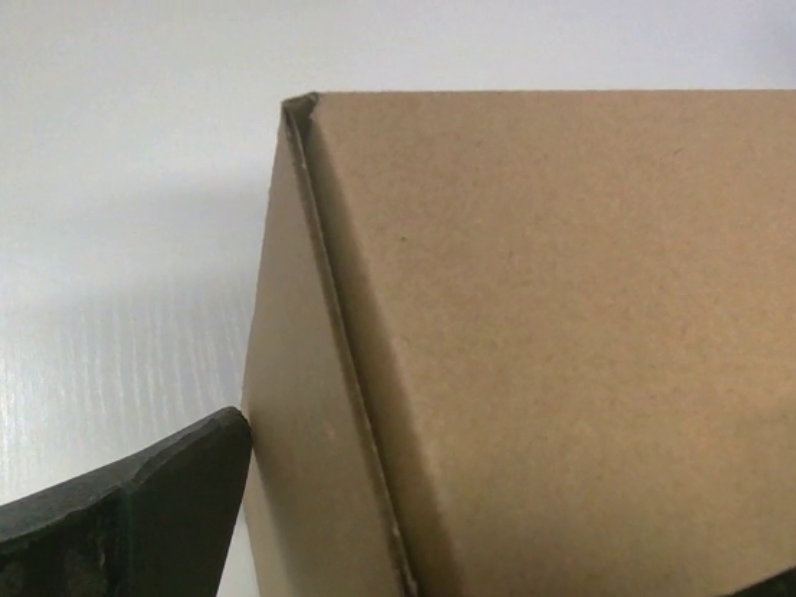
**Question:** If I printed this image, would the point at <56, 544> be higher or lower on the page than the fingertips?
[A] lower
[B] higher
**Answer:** [A] lower

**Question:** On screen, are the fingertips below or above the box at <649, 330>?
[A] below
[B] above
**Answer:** [A] below

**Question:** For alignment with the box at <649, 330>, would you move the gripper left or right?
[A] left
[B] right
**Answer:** [B] right

